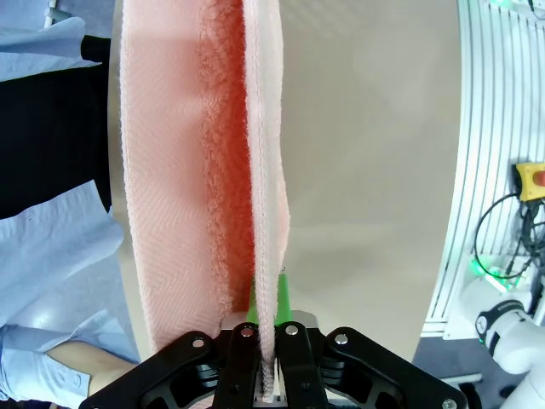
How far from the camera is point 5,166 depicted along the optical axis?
31.2 centimetres

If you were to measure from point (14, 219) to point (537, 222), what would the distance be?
1063 millimetres

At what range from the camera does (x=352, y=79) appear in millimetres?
420

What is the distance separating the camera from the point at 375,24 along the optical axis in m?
0.392

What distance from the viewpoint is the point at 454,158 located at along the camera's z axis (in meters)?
0.429

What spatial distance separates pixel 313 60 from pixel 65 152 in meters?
0.417

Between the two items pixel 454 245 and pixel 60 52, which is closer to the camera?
pixel 60 52

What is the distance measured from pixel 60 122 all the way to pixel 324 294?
526 mm

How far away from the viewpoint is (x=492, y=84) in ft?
1.657

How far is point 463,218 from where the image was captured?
59.2cm

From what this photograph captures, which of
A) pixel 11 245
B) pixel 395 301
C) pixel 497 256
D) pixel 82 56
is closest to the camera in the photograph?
pixel 11 245

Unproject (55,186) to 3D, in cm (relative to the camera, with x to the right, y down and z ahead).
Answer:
(-34.0, -3.7, 40.3)

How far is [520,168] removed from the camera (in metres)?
0.507

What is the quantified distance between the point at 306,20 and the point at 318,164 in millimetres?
225

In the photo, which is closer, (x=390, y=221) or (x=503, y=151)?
(x=390, y=221)

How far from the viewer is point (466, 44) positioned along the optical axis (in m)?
0.493

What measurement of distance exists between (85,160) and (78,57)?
0.585 feet

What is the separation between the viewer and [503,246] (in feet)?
1.945

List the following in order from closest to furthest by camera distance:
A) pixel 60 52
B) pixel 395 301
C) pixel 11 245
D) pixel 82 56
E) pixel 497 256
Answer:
pixel 11 245 < pixel 60 52 < pixel 82 56 < pixel 395 301 < pixel 497 256

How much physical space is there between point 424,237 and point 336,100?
0.867 feet

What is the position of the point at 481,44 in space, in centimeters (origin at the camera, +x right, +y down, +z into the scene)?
(45.4, -35.5, 48.5)

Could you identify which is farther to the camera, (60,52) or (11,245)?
(60,52)

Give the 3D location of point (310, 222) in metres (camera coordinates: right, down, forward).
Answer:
(0.062, 0.021, 0.486)
